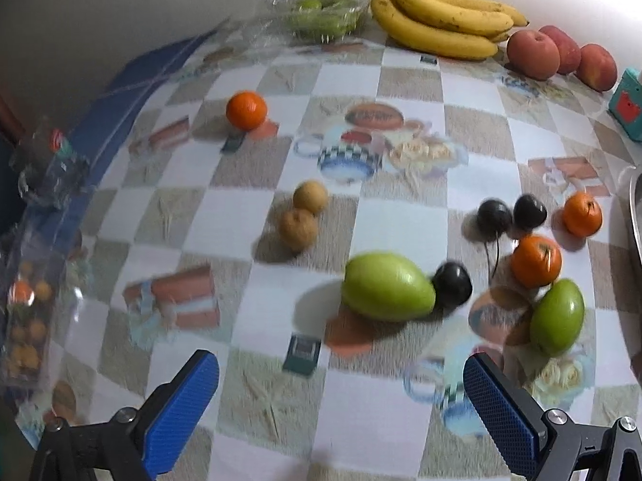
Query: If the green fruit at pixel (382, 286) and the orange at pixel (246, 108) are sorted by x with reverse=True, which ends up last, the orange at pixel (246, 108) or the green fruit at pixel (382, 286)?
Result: The orange.
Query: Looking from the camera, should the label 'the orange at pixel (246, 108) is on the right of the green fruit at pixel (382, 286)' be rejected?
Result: Yes.
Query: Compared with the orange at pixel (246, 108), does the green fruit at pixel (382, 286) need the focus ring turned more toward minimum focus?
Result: Yes.
